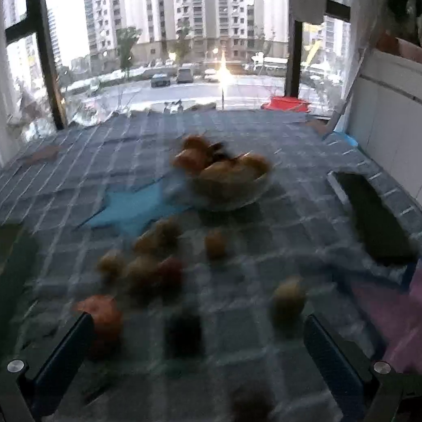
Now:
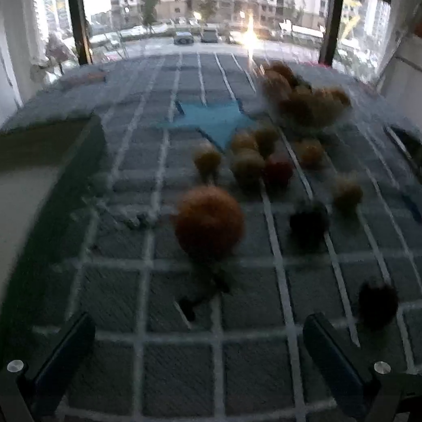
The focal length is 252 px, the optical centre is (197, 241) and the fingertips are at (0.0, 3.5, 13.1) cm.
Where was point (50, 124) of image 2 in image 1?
out of view
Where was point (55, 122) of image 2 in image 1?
out of view
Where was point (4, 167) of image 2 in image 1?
out of view
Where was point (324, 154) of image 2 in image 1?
[231, 239]
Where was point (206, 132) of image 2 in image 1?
[123, 228]
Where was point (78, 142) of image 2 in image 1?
[9, 253]
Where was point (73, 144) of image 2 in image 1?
[7, 254]
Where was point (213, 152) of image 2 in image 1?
[112, 260]
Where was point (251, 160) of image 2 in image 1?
[138, 269]
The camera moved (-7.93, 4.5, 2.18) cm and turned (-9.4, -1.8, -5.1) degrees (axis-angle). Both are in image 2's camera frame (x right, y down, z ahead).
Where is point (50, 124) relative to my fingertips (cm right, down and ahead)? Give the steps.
Match in image 1: out of view, so can't triangulate
Estimated depth ≈ 20.2 cm
Right of the camera ≈ -14.9 cm
Down from the camera ≈ -11.8 cm
Offset = (right, down, depth) - fingertips = (-14.9, -11.8, 20.2) - (0.0, 3.5, 13.1) = (-14.9, -15.3, 7.1) cm
If I closed now, would that point be between the fingertips? no
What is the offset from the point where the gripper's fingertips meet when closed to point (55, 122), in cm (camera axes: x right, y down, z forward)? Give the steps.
Match in image 1: out of view, so can't triangulate
Estimated depth ≈ 20.1 cm
Right of the camera ≈ -14.1 cm
Down from the camera ≈ -11.8 cm
Offset = (right, down, depth) - fingertips = (-14.1, -11.8, 20.1) - (0.0, 3.5, 13.1) = (-14.1, -15.3, 7.0) cm
If I closed now, would that point be between the fingertips? no
